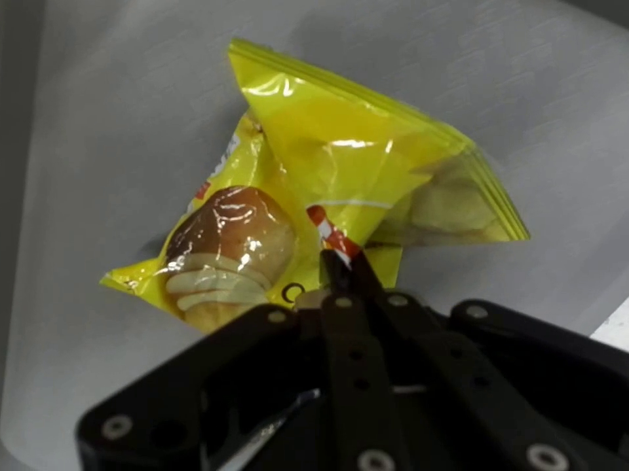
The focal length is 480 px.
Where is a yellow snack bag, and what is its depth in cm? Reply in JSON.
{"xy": [390, 177], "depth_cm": 14.8}
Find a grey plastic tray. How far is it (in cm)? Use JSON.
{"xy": [108, 103], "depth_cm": 20.1}
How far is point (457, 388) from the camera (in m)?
0.085
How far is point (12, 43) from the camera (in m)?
0.181
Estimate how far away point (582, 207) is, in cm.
22.2
